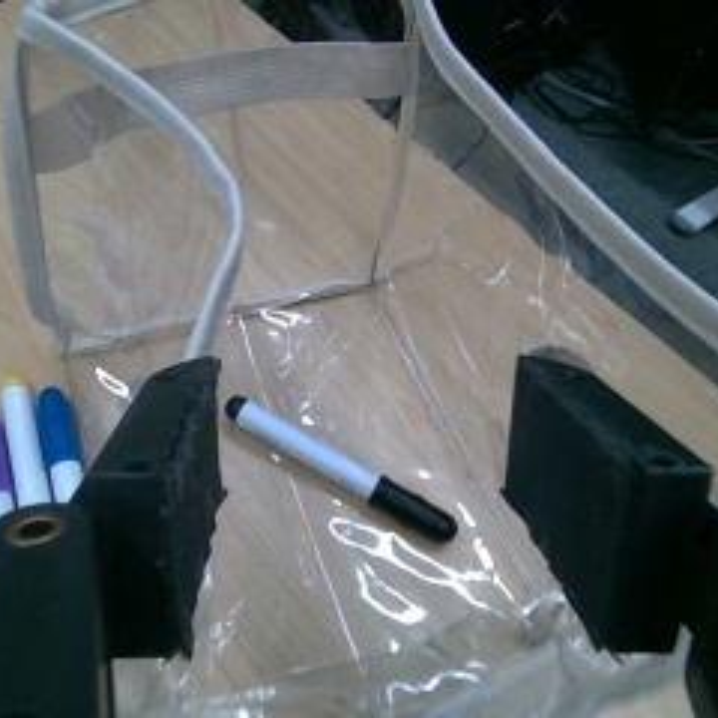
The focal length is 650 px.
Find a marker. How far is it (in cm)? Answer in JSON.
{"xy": [420, 516], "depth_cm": 32.9}
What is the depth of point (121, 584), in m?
0.071
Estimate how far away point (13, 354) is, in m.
0.364
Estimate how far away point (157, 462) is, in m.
0.071
